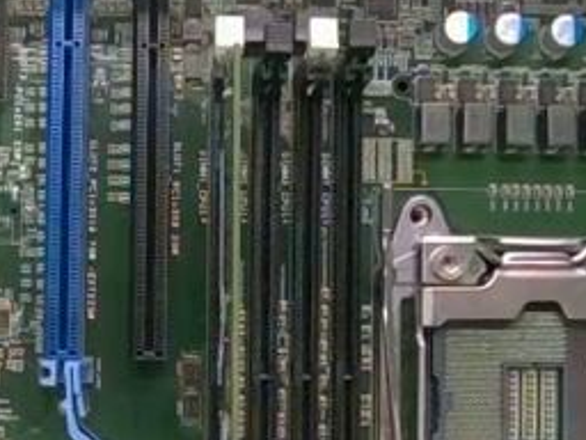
What's the z-distance of the motherboard at 14,436 from the camera (mm)? 214mm.
Tell me how far into the scene the surface at 383,221 sits, measured from the camera. Use mm. 232mm.
How far off is the surface at 271,168 from whoever took this picture (mm)? 230mm.
Is the surface at 383,21 more in the foreground than the surface at 234,83? No.
distance from the motherboard at 14,436 to the surface at 168,106 (mm)? 91mm.
how far between the surface at 271,168 and the surface at 317,399
Use mm. 59mm.
